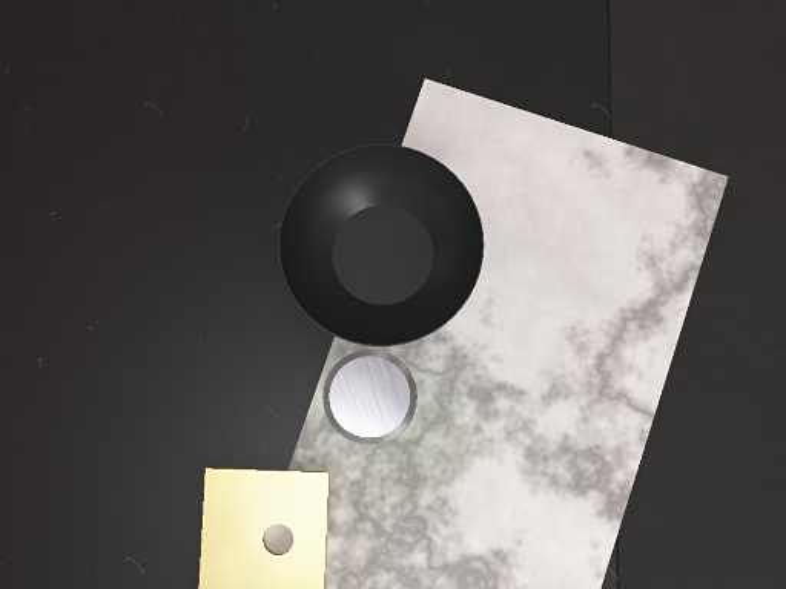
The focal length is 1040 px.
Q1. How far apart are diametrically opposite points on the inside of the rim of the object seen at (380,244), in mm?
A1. 132 millimetres

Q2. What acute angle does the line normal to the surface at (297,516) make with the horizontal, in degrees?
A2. 90 degrees

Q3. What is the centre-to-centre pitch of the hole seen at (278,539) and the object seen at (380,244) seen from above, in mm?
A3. 204 millimetres

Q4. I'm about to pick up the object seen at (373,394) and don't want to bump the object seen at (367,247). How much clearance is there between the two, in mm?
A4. 8 millimetres

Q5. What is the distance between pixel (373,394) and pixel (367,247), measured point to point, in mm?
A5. 167 millimetres

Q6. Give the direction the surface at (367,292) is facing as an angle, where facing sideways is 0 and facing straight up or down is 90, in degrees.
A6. 89 degrees

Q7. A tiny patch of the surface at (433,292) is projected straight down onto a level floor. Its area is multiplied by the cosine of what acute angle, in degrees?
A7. 40 degrees

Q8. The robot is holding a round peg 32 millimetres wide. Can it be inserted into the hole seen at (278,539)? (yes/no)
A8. No

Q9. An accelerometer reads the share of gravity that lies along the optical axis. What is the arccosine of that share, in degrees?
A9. 7 degrees

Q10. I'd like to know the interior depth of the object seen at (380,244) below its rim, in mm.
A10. 42 millimetres

